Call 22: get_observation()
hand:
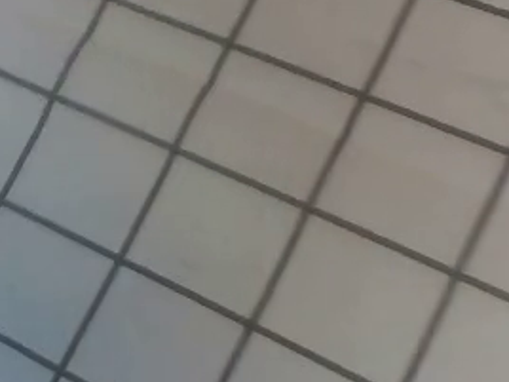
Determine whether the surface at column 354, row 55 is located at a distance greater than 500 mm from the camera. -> No.
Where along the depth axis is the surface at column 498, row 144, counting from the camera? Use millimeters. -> The camera's distance to the surface at column 498, row 144 comes out to 352 mm.
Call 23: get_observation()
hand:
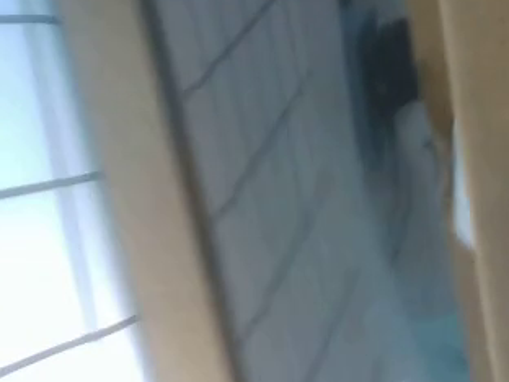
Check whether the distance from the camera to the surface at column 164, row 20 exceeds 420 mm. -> No.
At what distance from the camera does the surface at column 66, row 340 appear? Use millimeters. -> Judging by eye, the surface at column 66, row 340 is 305 mm from the camera.
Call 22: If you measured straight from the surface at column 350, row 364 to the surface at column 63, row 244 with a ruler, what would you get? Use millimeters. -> The distance separating the surface at column 350, row 364 and the surface at column 63, row 244 is roughly 103 mm.
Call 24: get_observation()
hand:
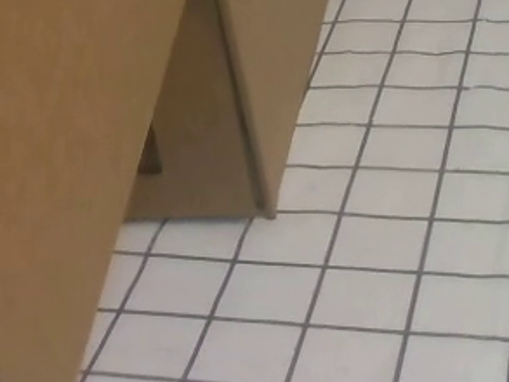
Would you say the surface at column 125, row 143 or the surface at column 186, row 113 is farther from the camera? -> Between the surface at column 125, row 143 and the surface at column 186, row 113, the object deeper in the scene is the surface at column 186, row 113.
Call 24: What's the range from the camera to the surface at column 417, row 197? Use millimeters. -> The camera sees the surface at column 417, row 197 at a depth of 556 mm.
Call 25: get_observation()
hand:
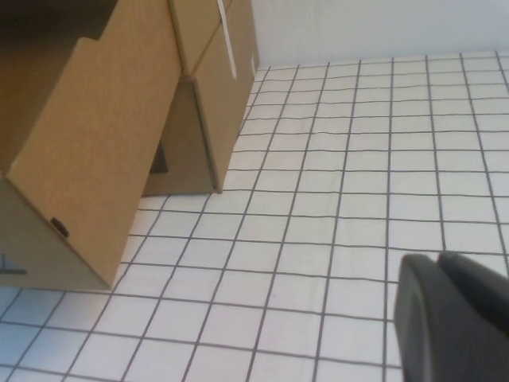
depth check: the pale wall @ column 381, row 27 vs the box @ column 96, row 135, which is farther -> Given the pale wall @ column 381, row 27 and the box @ column 96, row 135, the farther one from the lens is the pale wall.
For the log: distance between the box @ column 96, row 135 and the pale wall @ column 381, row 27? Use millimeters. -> A straight line from the box @ column 96, row 135 to the pale wall @ column 381, row 27 would be 561 mm long.
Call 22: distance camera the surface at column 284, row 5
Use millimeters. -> The surface at column 284, row 5 appears at a camera distance of 382 mm.
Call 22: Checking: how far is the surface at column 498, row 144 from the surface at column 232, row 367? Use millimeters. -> The real-world distance between the surface at column 498, row 144 and the surface at column 232, row 367 is approximately 105 mm.
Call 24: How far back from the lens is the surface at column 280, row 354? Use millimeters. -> The camera is separated from the surface at column 280, row 354 by 486 mm.
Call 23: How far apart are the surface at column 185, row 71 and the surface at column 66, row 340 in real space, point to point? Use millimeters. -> The segment joining the surface at column 185, row 71 and the surface at column 66, row 340 has a length of 92 mm.
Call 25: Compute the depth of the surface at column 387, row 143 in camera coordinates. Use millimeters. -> From where the picture was taken, the surface at column 387, row 143 is about 571 mm away.
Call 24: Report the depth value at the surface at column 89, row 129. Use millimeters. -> The camera's distance to the surface at column 89, row 129 comes out to 365 mm.
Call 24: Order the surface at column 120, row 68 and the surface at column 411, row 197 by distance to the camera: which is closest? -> Out of the surface at column 120, row 68 and the surface at column 411, row 197, closest to the camera is the surface at column 120, row 68.
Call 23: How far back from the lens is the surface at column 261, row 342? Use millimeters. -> The surface at column 261, row 342 sits 294 mm from the camera.
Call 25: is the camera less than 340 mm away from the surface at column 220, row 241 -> No.
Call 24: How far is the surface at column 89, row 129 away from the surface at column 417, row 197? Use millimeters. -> The distance of the surface at column 89, row 129 from the surface at column 417, row 197 is about 240 mm.
